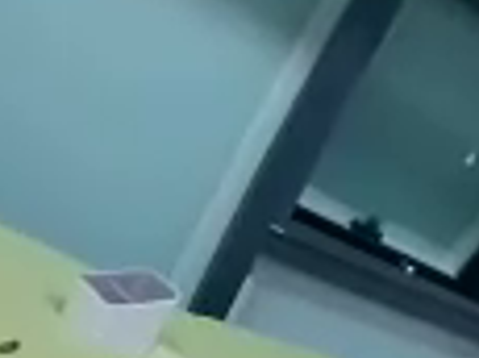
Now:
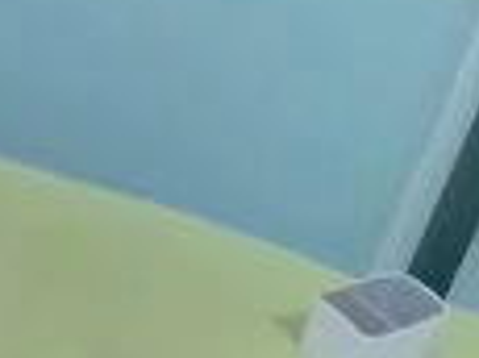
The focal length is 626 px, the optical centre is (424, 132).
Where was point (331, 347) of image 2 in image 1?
[84, 316]
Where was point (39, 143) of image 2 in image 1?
out of view
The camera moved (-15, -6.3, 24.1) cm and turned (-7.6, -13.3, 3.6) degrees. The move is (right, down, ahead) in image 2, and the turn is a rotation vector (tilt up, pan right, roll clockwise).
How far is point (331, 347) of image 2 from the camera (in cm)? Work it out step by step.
In image 1: (84, 316)
Lens distortion: too large to triangulate
Depth by eye ~ 60.5 cm
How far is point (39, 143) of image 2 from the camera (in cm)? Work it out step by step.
In image 1: out of view, so can't triangulate
Depth by eye ~ 106.8 cm
